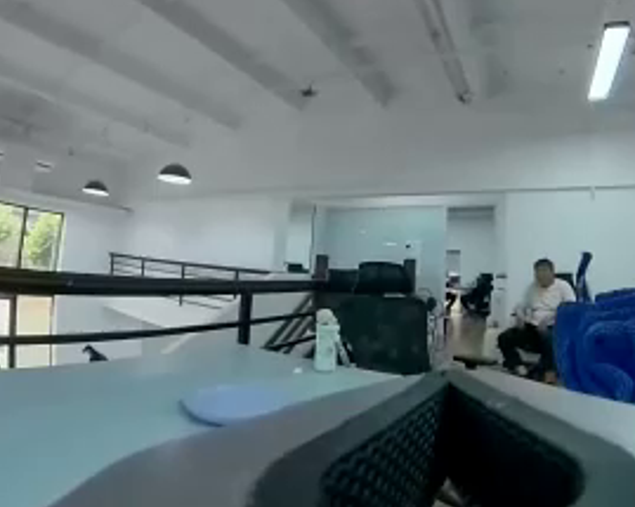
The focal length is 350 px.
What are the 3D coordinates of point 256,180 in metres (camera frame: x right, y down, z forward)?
(-1.041, -1.206, 5.811)

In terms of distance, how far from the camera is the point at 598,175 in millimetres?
3293

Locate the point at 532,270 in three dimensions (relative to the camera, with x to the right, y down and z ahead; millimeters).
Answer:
(2532, 263, 3764)

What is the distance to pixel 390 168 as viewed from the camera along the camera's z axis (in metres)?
4.657

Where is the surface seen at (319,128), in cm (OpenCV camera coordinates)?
(1.2, -195.9, 531.2)

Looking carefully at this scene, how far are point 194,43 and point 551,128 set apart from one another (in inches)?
182.82

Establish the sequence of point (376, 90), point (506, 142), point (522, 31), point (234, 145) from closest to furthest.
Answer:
point (522, 31)
point (506, 142)
point (376, 90)
point (234, 145)

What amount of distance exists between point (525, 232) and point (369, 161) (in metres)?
2.315

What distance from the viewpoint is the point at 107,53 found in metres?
3.999

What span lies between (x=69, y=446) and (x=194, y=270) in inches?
240.72

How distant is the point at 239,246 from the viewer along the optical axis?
6.085 metres

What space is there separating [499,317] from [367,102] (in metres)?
3.568

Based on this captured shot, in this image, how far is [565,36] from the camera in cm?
261.4

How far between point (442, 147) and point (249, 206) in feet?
11.062

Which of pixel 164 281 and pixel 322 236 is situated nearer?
pixel 164 281

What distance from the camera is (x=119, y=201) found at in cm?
701.1

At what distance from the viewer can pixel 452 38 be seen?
2779mm

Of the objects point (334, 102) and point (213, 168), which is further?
point (213, 168)

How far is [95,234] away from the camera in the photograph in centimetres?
676.4

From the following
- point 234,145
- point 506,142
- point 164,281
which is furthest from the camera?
point 234,145

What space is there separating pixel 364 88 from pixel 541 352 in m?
3.771

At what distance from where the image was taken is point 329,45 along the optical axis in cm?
347.1

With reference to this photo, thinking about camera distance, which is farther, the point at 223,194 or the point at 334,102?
the point at 223,194
